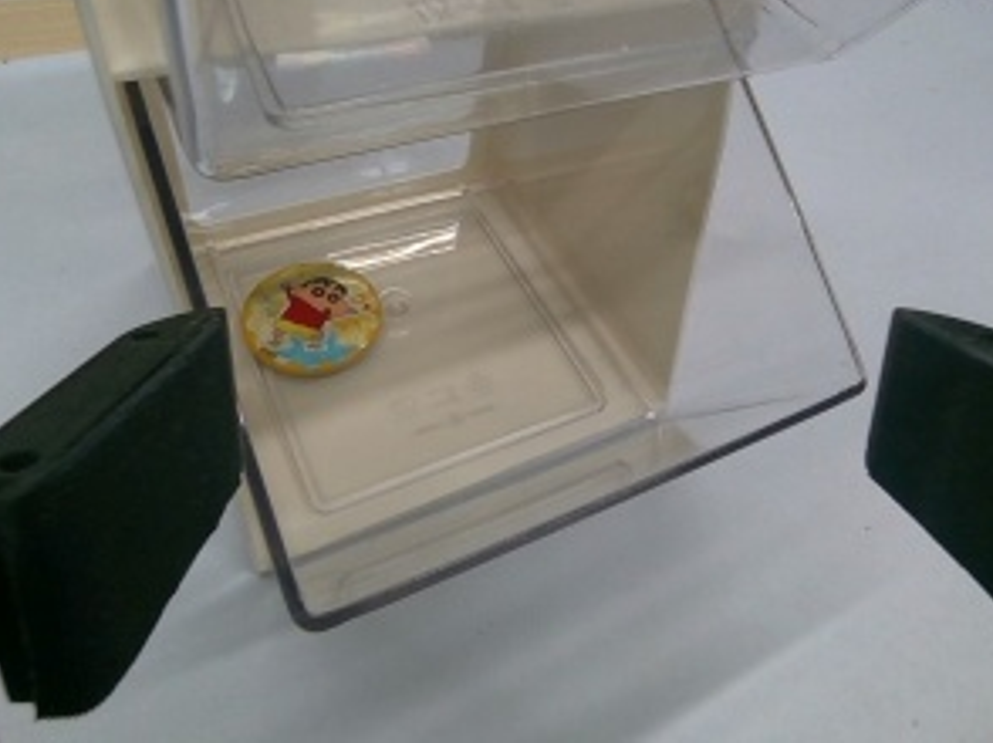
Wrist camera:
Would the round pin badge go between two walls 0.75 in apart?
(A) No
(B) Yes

(A)

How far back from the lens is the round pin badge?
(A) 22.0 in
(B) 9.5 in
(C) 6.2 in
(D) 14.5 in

(B)

